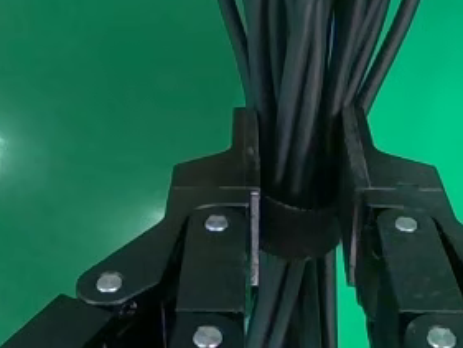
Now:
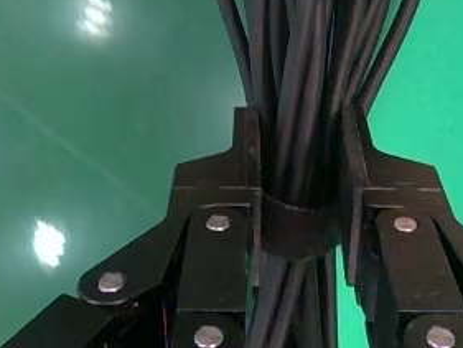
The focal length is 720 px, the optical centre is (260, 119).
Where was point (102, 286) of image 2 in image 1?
on the gripper
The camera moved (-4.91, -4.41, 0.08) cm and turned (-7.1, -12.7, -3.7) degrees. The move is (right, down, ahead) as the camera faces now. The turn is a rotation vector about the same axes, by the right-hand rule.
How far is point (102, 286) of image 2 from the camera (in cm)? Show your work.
Same point in image 1: it moves with the camera, so can't triangulate
Depth by eye ≈ 10.8 cm
